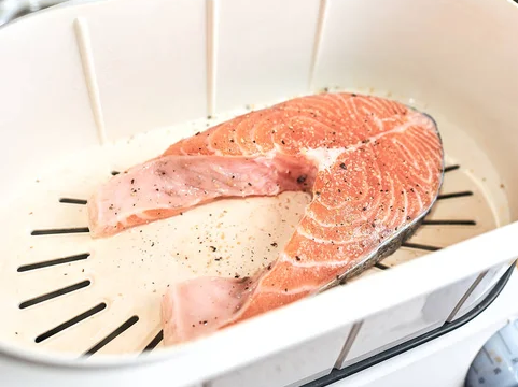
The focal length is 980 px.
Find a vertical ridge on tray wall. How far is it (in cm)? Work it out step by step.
Position in the image: (89, 75)
Edges: (79, 17), (103, 143)
Span in the image = sqrt((103 - 79)^2 + (143 - 17)^2) = 128 px
Actual span: about 5.7 cm
Depth = focal length * actual span / span in the image = 980 * 5.7 / 128 = 43.6 cm
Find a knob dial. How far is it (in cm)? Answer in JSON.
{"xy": [507, 360], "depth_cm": 42.4}
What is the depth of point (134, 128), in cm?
47.1
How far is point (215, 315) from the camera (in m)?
0.41
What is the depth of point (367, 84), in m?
0.51
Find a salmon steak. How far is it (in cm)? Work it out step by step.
Position in the image: (278, 157)
Edges: (97, 238), (443, 151)
Span in the image = sqrt((443 - 97)^2 + (238 - 151)^2) = 357 px
Actual span: about 16.4 cm
Depth = focal length * actual span / span in the image = 980 * 16.4 / 357 = 45.0 cm
